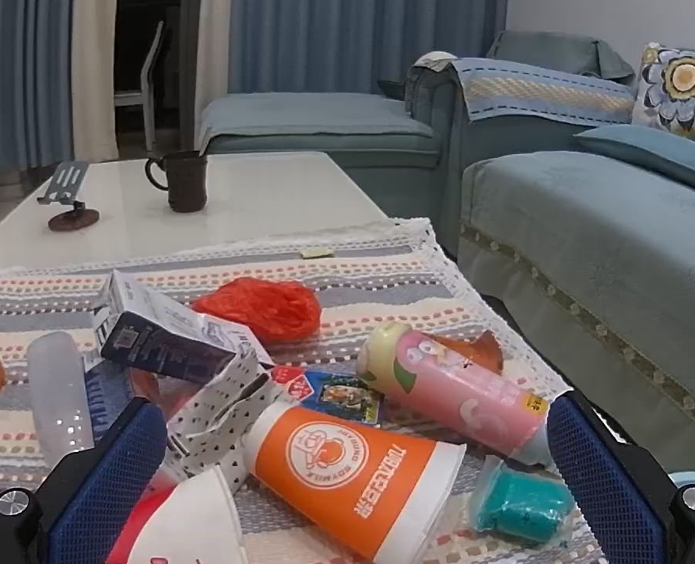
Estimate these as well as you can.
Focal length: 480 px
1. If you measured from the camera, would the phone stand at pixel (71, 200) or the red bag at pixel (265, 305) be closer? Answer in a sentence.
Between the phone stand at pixel (71, 200) and the red bag at pixel (265, 305), the one closer to the camera is the red bag.
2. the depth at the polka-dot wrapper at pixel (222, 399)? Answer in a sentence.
In this image, the depth of the polka-dot wrapper at pixel (222, 399) is roughly 10.9 inches.
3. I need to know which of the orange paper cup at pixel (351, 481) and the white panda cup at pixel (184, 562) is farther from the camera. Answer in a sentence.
Of the orange paper cup at pixel (351, 481) and the white panda cup at pixel (184, 562), the one sitting further away is the orange paper cup.
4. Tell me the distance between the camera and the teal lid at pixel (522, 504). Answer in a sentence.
Relative to the camera, the teal lid at pixel (522, 504) sits at a depth of 9.7 inches.
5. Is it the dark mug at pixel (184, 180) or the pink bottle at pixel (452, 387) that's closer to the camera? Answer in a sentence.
In the comparison between the dark mug at pixel (184, 180) and the pink bottle at pixel (452, 387), the closer to the camera is the pink bottle.
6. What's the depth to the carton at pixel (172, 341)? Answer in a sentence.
The carton at pixel (172, 341) lies at roughly 11.7 inches from the camera.
